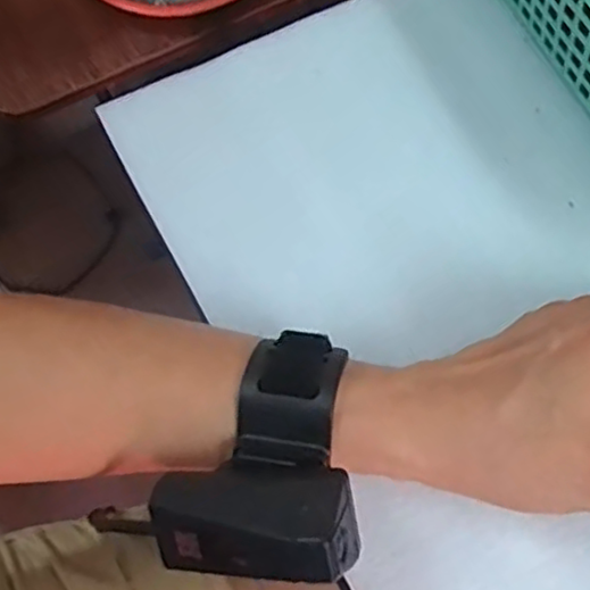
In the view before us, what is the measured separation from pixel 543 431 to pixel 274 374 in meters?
0.10

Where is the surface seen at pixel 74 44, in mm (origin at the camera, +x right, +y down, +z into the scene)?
(-184, -210, 643)

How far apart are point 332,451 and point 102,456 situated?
0.296ft

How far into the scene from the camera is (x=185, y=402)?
0.923 feet

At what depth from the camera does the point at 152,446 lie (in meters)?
0.29

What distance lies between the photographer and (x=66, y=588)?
461mm

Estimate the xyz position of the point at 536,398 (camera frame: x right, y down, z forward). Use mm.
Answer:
(86, 37, 266)

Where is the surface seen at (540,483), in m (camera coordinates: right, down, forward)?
(0.088, 0.067, 0.267)

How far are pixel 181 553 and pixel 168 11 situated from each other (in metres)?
0.52

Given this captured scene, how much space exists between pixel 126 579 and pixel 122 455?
0.20 meters

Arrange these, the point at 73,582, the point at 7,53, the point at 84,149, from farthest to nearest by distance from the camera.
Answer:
the point at 84,149 → the point at 7,53 → the point at 73,582

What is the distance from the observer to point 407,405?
278 mm

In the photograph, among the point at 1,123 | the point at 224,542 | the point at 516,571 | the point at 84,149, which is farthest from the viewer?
the point at 84,149

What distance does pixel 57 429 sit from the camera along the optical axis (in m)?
0.30

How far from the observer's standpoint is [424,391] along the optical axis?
0.924 feet

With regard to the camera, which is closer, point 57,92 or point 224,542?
point 224,542

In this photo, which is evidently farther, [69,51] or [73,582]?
[69,51]

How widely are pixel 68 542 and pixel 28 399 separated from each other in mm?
252

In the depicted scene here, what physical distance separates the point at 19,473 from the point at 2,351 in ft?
0.18

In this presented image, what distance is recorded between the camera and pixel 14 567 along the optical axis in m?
0.48

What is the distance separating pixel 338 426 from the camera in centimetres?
27.3

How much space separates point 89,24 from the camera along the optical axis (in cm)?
64.8
